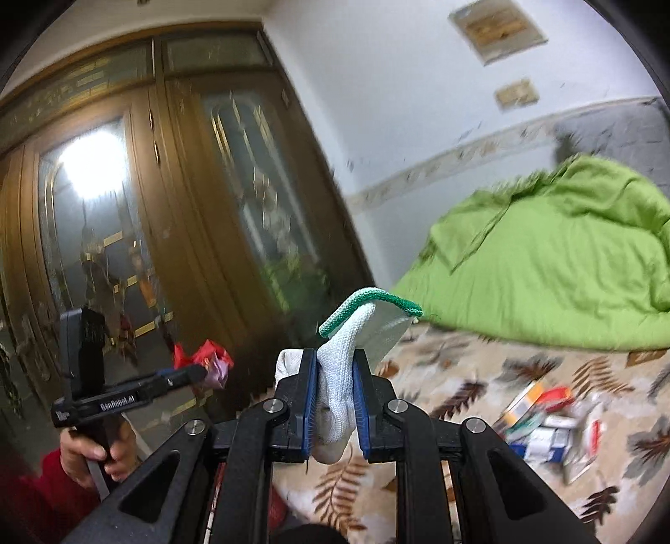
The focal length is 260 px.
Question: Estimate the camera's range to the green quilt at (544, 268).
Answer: 20.0 inches

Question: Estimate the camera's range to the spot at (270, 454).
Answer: 2.5 inches

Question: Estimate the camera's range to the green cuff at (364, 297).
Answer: 4.4 inches

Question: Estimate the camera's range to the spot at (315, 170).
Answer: 51.2 inches

